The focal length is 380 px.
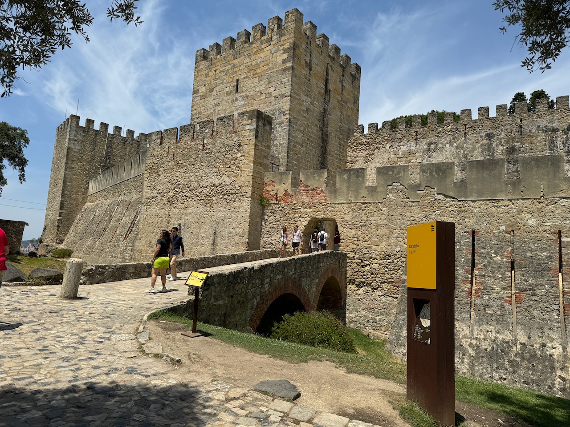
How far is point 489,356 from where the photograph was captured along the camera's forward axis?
28.0 ft

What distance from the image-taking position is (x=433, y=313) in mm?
4031

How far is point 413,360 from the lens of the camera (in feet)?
13.8

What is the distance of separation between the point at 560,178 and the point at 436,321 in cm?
910

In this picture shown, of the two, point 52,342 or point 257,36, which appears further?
point 257,36

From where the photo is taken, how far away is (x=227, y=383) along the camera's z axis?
4137 mm

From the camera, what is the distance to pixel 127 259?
63.9 ft

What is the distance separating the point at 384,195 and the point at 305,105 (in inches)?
244

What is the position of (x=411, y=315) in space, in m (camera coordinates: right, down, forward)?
(1.45, 1.17, 4.36)

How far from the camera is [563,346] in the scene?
8.15m

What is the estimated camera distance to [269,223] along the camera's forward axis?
49.9ft

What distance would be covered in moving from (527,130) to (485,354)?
1203 centimetres

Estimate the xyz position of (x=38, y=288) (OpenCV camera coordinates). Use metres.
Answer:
(-5.68, 1.73, 8.75)

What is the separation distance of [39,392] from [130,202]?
2066 cm

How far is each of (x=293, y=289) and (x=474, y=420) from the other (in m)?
6.72

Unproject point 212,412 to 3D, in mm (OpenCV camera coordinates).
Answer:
(-658, 1800, 3432)

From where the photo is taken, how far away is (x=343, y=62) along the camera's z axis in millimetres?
19797

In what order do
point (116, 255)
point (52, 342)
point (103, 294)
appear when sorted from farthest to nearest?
point (116, 255) > point (103, 294) > point (52, 342)

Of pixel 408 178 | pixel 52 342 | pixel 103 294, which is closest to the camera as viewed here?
pixel 52 342

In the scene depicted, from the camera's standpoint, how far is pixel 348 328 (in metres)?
13.0

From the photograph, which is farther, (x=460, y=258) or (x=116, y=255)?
(x=116, y=255)

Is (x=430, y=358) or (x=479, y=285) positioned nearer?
(x=430, y=358)

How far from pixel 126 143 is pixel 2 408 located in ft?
109
